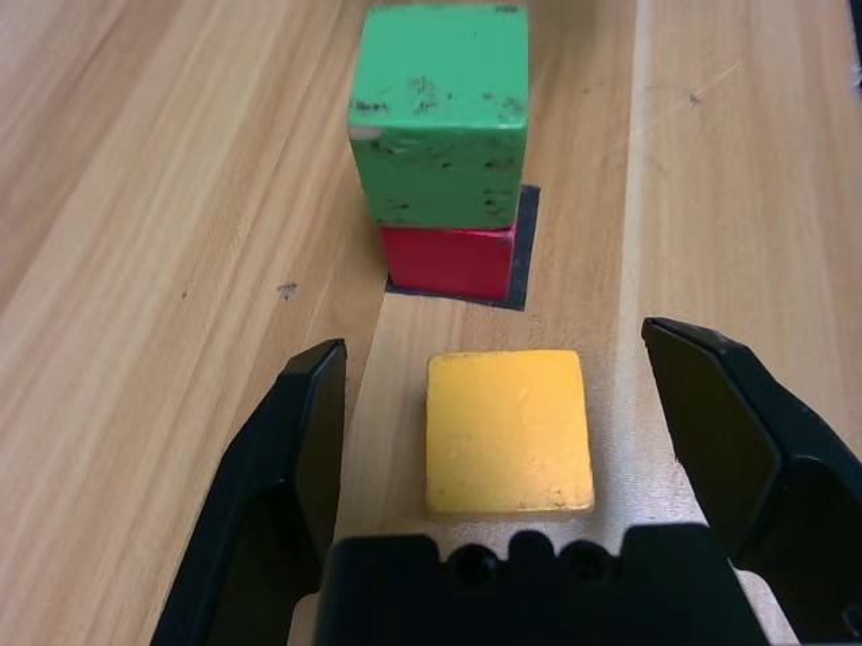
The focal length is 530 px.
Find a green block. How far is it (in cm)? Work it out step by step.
Pixel: (441, 94)
Edges: (349, 117), (527, 117)
Span in pixels = 527 − 349 = 178 px
Physical span ≈ 4.1 cm
Distance from the camera = focal length × physical span / span in pixels = 530 × 4.1 / 178 = 12.2 cm
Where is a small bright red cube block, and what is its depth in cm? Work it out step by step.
Pixel: (445, 261)
Edges: (389, 264), (511, 262)
Span in pixels = √((511 − 389)² + (264 − 262)²) = 122 px
Physical span ≈ 4.1 cm
Distance from the camera = focal length × physical span / span in pixels = 530 × 4.1 / 122 = 17.8 cm
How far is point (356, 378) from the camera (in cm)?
17.9
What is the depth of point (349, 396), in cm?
17.6
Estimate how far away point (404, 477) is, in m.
0.165
